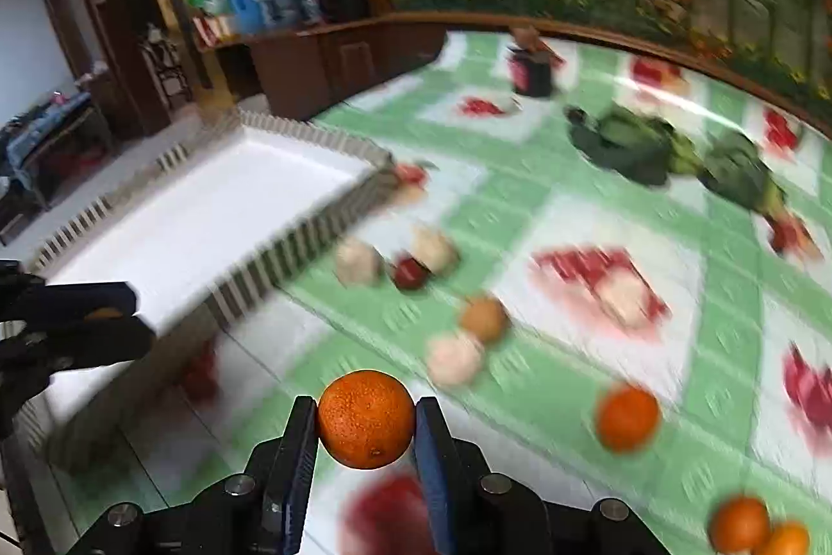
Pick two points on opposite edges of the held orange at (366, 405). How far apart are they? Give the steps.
Real span ≈ 3.1 cm
Endpoints: (366, 369), (366, 469)
Span in the image = 469 − 369 = 100 px
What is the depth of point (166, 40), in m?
3.197
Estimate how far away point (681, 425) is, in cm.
15.1
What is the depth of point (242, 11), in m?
1.328
